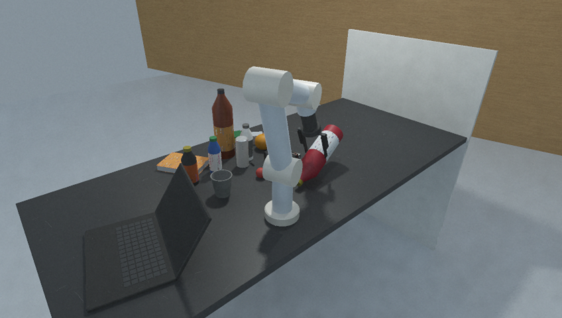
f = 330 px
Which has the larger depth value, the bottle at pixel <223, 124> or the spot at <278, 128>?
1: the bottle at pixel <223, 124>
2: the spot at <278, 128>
1
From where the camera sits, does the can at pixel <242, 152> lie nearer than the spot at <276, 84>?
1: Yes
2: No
2
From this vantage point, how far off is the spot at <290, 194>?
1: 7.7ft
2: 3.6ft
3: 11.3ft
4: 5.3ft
2
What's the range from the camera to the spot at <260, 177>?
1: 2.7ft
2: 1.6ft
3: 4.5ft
3
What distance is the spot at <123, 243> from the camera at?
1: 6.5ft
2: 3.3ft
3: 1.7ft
2
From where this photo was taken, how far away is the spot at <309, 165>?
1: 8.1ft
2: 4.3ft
2
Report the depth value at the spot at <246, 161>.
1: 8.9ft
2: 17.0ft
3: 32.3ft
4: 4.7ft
4
